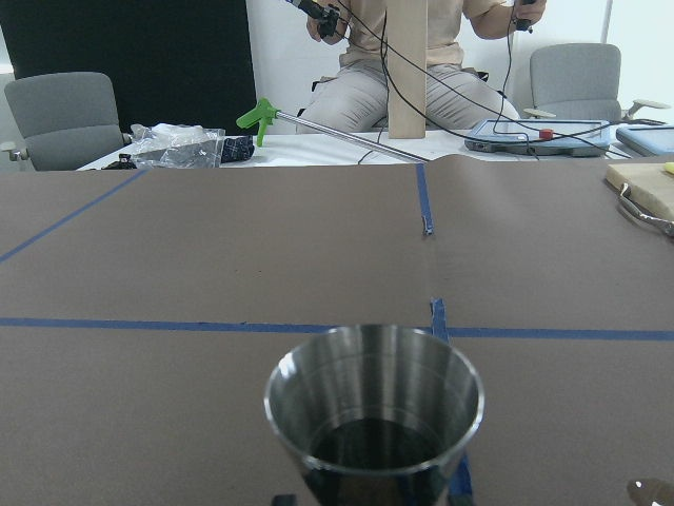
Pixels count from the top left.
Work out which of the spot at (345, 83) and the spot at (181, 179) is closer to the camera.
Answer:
The spot at (181, 179).
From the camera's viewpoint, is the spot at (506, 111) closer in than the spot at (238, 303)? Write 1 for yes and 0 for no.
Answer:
0
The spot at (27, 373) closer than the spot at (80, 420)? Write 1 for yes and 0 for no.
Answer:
0
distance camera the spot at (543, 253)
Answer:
Roughly 41.4 cm.
